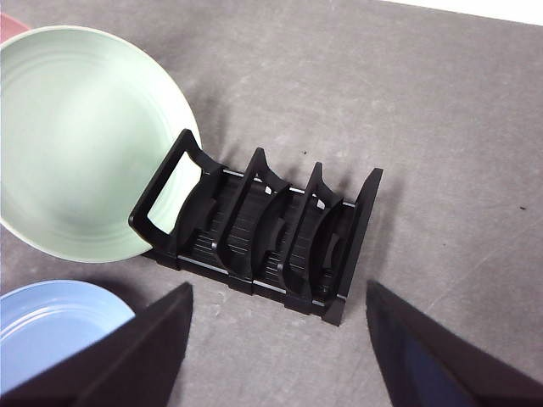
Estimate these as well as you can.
### Can you see a green plate? Return a boolean.
True

### Where in the image do you see the blue plate, and how far from the camera (in inches)?
(x=50, y=319), 13.5 inches

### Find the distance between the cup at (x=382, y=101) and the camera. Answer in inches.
No cup visible

